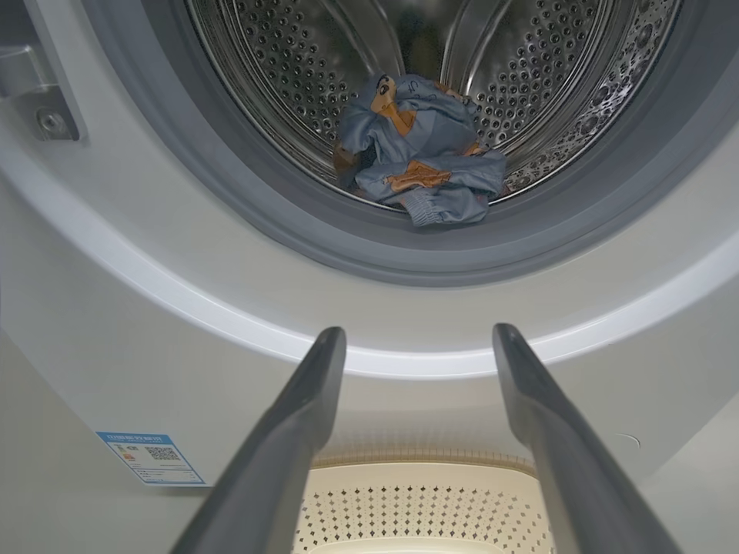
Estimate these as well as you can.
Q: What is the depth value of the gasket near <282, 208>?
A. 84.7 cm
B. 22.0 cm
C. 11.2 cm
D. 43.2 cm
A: B
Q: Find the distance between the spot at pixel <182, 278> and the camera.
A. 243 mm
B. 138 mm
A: A
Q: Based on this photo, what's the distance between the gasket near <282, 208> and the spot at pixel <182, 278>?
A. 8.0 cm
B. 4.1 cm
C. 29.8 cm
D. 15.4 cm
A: A
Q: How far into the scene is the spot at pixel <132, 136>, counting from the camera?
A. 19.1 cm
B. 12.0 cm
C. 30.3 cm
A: A
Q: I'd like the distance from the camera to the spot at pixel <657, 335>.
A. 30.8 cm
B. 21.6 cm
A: B
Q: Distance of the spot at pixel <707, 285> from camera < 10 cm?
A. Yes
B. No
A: B
